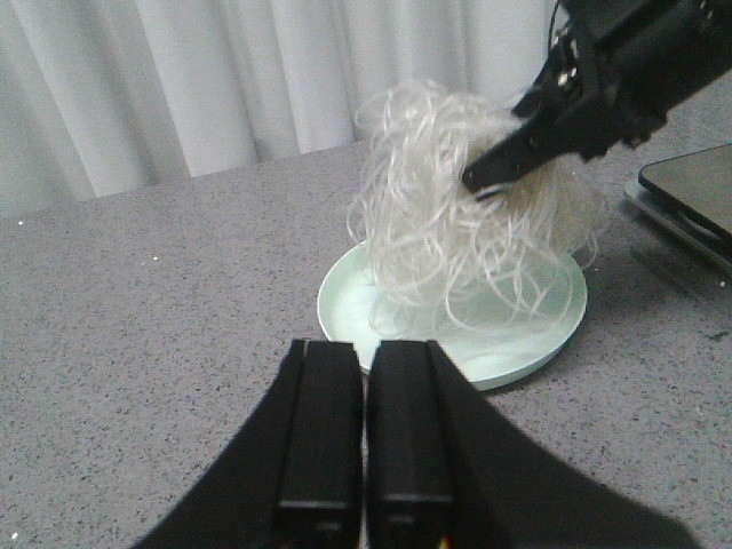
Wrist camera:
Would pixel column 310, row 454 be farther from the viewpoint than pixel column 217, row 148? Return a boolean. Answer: false
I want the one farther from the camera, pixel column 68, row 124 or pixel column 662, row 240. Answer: pixel column 68, row 124
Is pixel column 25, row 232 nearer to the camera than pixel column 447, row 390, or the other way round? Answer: pixel column 447, row 390
